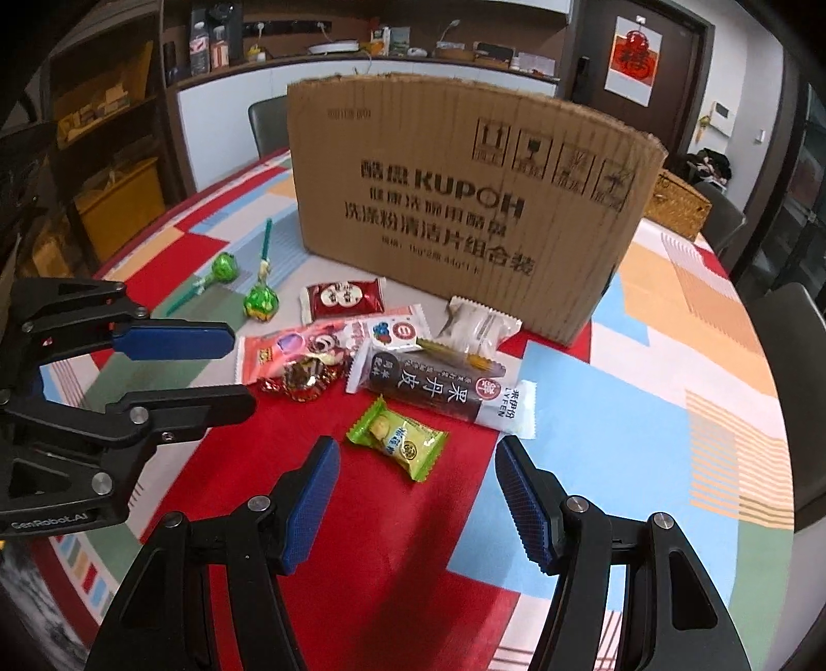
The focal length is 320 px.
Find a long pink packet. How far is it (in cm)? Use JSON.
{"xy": [331, 344], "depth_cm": 18.5}
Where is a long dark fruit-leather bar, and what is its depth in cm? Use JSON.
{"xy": [439, 390], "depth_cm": 16.5}
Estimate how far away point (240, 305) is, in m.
0.217
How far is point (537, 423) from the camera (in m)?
0.172
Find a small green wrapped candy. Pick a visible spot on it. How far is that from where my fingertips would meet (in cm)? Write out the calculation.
Where the fingertips would meet: pixel (420, 443), depth ~ 12.9 cm
Small green wrapped candy: pixel (396, 437), depth ~ 14.8 cm
Ahead = object depth - fingertip depth = 14.8 - 12.9 = 1.9 cm
Right of the fingertips ~ -1.1 cm
Down from the fingertips ~ 0.3 cm
Distance = sqrt(ahead**2 + right**2 + down**2) = sqrt(1.9**2 + (-1.1)**2 + 0.3**2) = 2.2 cm
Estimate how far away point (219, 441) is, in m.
0.151
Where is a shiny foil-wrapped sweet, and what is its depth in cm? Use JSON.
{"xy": [305, 380], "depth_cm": 16.3}
